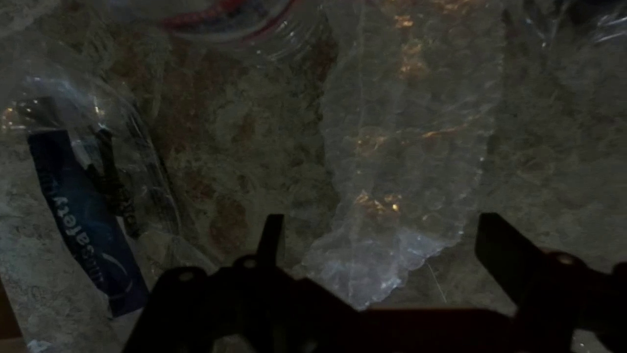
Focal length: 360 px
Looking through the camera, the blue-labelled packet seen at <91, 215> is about 195 millimetres away.
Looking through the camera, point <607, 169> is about 211 millimetres away.
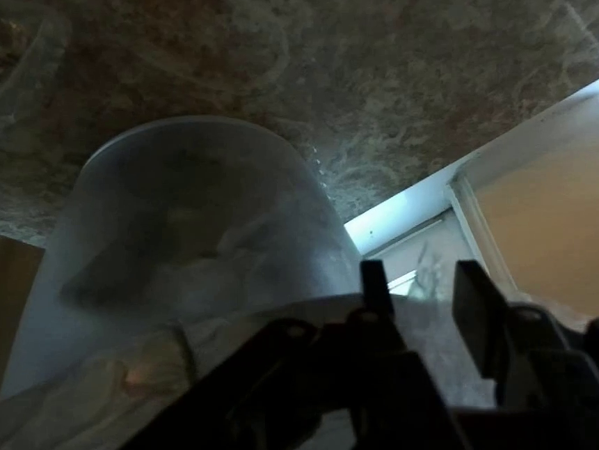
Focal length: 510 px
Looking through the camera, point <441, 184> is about 474 millimetres away.
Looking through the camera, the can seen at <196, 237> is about 243 millimetres away.
